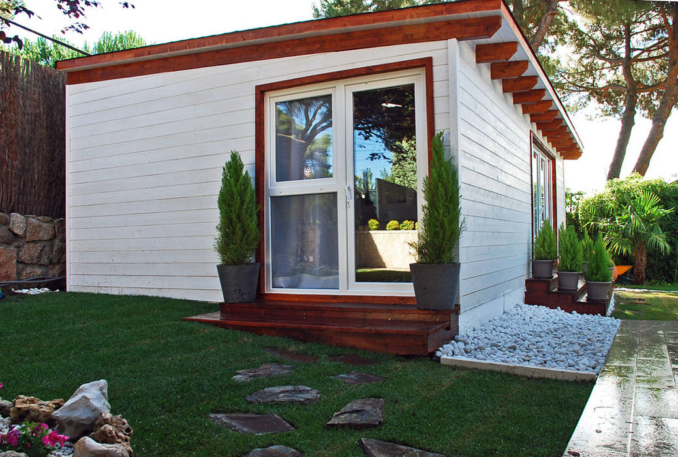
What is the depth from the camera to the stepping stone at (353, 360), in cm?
378.7
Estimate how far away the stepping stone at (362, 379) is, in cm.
332.8
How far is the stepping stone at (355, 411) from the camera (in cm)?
265.6
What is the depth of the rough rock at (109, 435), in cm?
215.4
